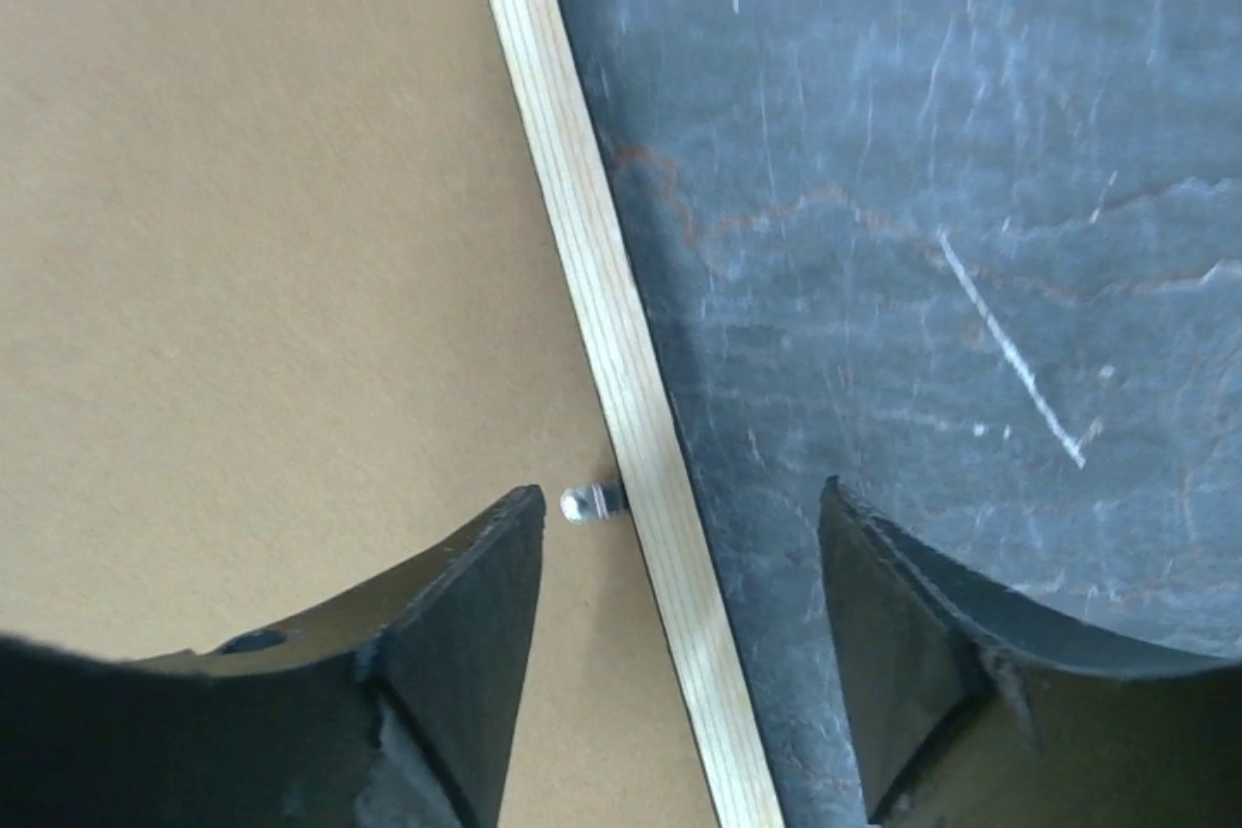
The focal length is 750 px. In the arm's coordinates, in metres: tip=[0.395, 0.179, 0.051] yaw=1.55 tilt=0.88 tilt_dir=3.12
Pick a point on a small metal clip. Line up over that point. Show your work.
Small metal clip: pixel (592, 501)
Going straight down, the gripper lands at: (680, 488)
Offset right in the image ~ -0.021 m
Offset up in the image ~ -0.003 m
Image right, in the arm's axes = (cos(yaw), sin(yaw)) = (cos(1.55), sin(1.55)) = (0.021, 1.000)
Image up, in the arm's axes = (-sin(yaw), cos(yaw)) = (-1.000, 0.021)
Move = offset right * image right + offset up * image up = -0.021 * (0.021, 1.000) + (-0.003) * (-1.000, 0.021) = (0.003, -0.021) m
Target = tip + move = (0.395, 0.179) + (0.003, -0.021) = (0.398, 0.158) m
Length of the move = sqrt(0.003**2 + (-0.021)**2) = 0.021 m
Lined up before moving (within 0.02 m)? 0.021 >= 0.02, so no
